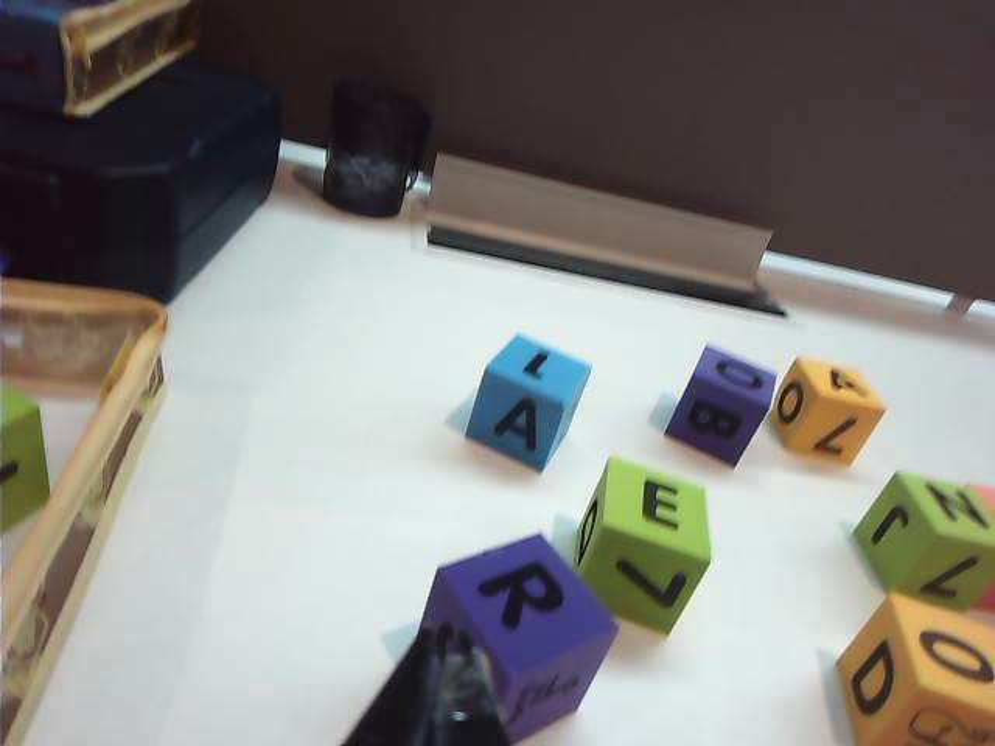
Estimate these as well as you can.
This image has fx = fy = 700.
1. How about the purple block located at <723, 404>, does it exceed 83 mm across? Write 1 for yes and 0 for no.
0
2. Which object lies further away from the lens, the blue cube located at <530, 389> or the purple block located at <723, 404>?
the purple block
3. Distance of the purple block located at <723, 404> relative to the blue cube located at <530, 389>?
about 5.5 in
